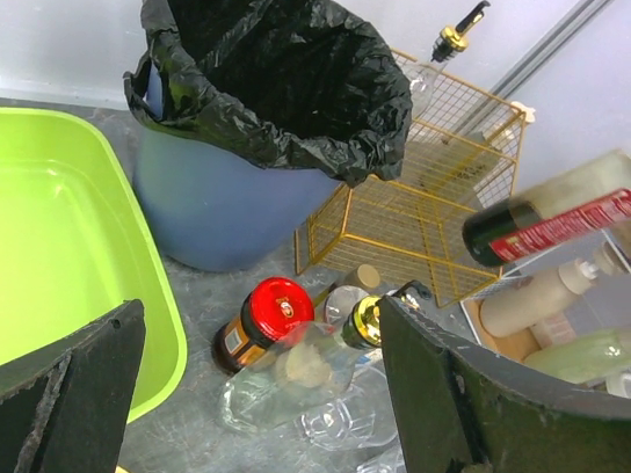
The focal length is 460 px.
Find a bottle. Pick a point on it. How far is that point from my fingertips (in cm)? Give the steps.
Where the fingertips would meet: at (259, 312), depth ≈ 14.9 cm
Bottle: at (580, 202), depth ≈ 45.6 cm
Ahead = object depth - fingertip depth = 45.6 - 14.9 = 30.7 cm
Right of the fingertips ≈ 32.0 cm
Down from the fingertips ≈ -7.0 cm
Total distance = √(ahead² + right² + down²) = √(30.7² + 32.0² + (-7.0)²) = 44.9 cm
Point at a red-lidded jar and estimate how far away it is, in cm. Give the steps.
Pixel: (278, 304)
Edges: (243, 301), (272, 342)
Size in the image = √((272 - 243)² + (342 - 301)²) = 50 px
Physical size ≈ 4.7 cm
Depth = focal length · physical size / size in the image = 460 · 4.7 / 50 = 43.2 cm
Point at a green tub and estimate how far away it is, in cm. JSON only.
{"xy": [21, 239], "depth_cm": 49.8}
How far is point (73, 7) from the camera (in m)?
0.546
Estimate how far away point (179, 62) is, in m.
0.332
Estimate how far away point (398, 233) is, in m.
0.767
